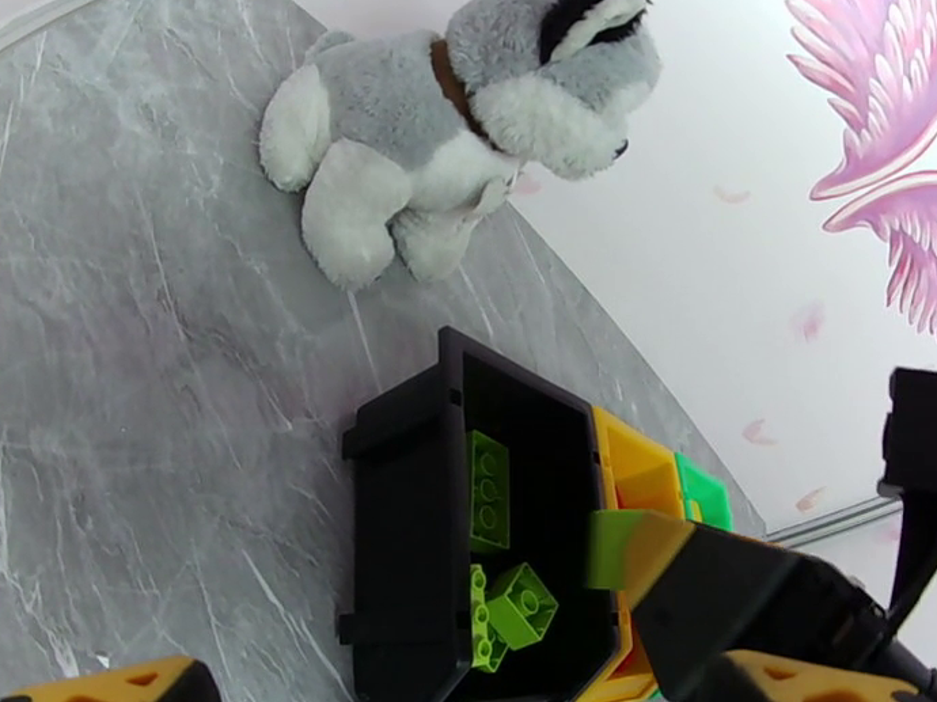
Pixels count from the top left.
The yellow plastic bin at 640,467 is to the right of the end effector, true? Write 1 for yes and 0 for no.

1

Sideways move to line up with the black rectangular plastic bin at 409,625, please. In m, please.

0.022 metres to the left.

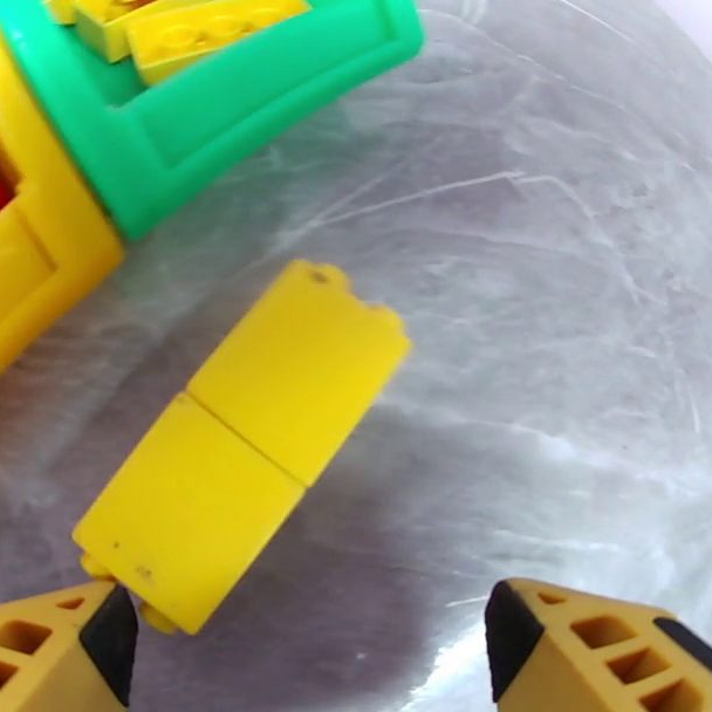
The green container at 149,146 is to the right of the end effector, true? Write 1 for yes and 0 for no.

0

Sideways move to line up with the yellow lego at 169,40, please. In m, please.

0.048 metres to the left.

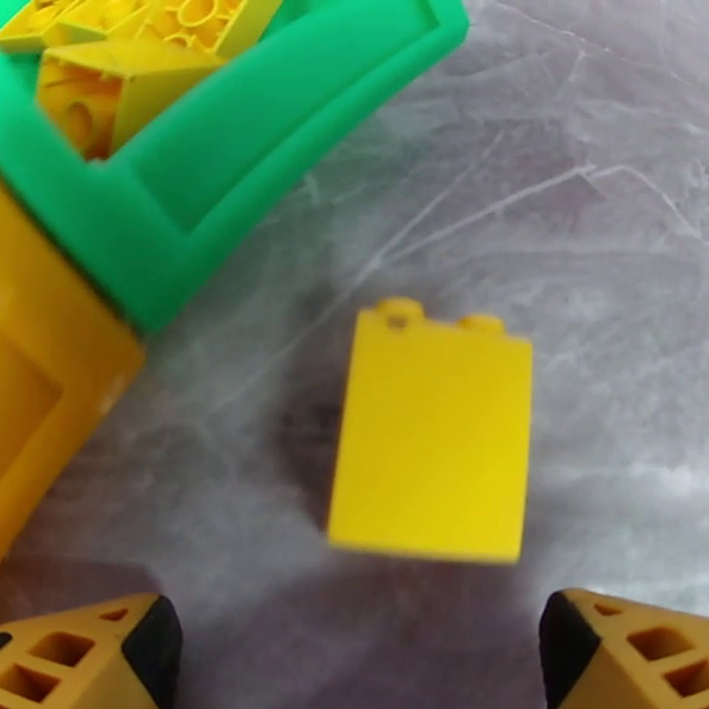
The green container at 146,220 is to the right of the end effector, true? Write 1 for yes and 0 for no.

0

Sideways move to line up with the yellow lego at 435,429, please. In m, please.

0.009 metres to the right.

